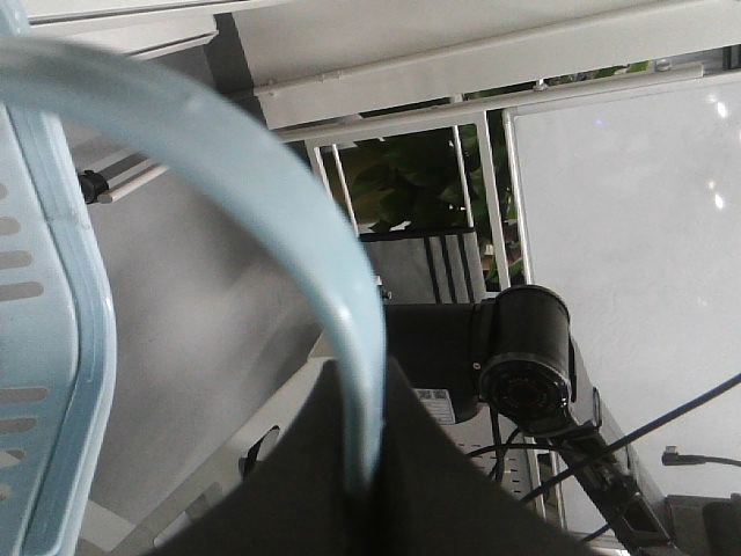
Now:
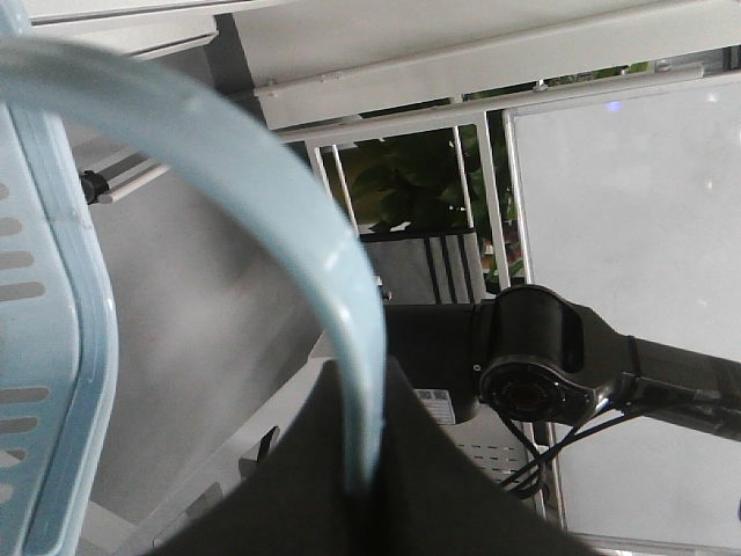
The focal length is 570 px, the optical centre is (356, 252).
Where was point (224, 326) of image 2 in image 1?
[223, 326]
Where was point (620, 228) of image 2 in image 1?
[620, 228]
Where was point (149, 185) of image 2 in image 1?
[149, 185]
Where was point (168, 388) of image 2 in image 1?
[167, 388]
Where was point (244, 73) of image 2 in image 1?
[244, 73]
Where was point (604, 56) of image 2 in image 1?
[604, 55]
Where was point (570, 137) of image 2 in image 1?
[570, 136]
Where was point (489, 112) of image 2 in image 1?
[488, 112]
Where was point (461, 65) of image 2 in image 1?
[461, 65]
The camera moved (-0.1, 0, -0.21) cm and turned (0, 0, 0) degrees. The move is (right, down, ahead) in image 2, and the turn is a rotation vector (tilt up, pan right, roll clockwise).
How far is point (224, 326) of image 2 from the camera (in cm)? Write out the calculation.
Match in image 1: (223, 326)
Lens distortion: small
With the camera's turn undone = (223, 326) rotated by (0, 0, 0) degrees = (223, 326)
Disparity in x = 223 - 224 = -1 px, too small to triangulate
Estimated depth ≈ 152.2 cm
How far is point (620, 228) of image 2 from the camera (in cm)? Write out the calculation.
Match in image 1: (620, 228)
Lens distortion: small
With the camera's turn undone = (620, 228) rotated by (0, 0, 0) degrees = (620, 228)
Disparity in x = 620 - 620 = 0 px, too small to triangulate
Estimated depth ≈ 108.3 cm
